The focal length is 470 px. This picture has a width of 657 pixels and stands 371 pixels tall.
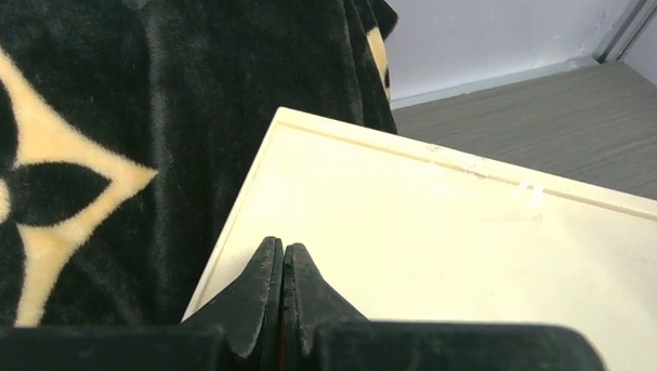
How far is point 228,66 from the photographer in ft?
0.764

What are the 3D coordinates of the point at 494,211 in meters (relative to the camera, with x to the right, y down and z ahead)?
(0.060, 0.010, 0.178)

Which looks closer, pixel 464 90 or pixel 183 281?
pixel 183 281

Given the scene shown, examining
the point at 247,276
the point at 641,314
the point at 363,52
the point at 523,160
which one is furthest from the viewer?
the point at 523,160

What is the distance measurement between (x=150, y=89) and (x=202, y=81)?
0.99 inches

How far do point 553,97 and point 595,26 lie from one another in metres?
0.139

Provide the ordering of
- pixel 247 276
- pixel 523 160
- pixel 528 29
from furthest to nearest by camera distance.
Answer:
pixel 528 29 → pixel 523 160 → pixel 247 276

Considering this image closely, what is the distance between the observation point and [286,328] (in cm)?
7.9

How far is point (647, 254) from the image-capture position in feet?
0.569

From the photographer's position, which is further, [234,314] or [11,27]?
[11,27]

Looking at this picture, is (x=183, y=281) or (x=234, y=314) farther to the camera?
(x=183, y=281)

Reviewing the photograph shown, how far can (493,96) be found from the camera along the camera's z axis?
65.0cm

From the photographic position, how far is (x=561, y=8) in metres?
0.637

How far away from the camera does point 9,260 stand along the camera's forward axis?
189 millimetres

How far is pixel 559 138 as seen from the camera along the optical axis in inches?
24.08

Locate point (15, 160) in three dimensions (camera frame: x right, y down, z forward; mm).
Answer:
(-137, -11, 192)

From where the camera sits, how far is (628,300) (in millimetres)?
160

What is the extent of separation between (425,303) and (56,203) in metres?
0.161

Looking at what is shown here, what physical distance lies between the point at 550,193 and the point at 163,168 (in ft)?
0.543

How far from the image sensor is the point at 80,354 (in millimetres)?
31

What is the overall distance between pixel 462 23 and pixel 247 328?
56.7 centimetres

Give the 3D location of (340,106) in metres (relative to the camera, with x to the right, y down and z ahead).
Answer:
(0.006, -0.044, 0.266)

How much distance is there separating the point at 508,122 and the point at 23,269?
570 mm
